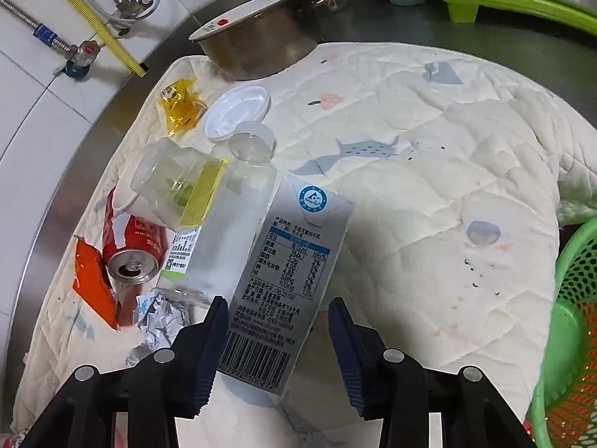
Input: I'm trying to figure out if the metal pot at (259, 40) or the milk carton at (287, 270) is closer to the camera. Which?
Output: the milk carton
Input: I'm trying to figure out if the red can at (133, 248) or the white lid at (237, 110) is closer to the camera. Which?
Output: the red can
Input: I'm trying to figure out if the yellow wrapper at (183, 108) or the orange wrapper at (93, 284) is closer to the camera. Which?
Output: the orange wrapper
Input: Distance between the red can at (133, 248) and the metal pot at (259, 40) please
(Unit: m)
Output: about 0.285 metres
